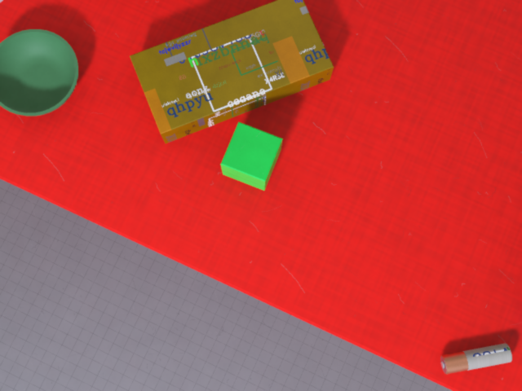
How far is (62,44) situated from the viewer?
68.6cm

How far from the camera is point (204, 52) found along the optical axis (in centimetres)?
67.1

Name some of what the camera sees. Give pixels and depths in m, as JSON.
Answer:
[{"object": "block", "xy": [251, 155], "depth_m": 0.641}, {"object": "battery", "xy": [475, 358], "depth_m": 0.633}]

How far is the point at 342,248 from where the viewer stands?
671mm

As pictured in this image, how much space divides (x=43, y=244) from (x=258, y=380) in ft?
1.601

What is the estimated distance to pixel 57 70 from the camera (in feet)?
2.300

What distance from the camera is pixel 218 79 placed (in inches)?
26.19

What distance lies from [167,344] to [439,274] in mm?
710

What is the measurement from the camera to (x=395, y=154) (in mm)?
690

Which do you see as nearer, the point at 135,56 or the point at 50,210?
the point at 135,56

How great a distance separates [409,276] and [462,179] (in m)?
0.117

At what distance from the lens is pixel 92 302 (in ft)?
4.133

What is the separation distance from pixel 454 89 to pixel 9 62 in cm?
47.3

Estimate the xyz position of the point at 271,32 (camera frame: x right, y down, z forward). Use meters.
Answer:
(0.010, -0.167, 0.675)

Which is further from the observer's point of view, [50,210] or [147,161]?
[50,210]

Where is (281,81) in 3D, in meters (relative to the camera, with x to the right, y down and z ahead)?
(0.021, -0.116, 0.665)

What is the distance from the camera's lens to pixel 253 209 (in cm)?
67.8

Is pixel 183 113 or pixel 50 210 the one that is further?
pixel 50 210
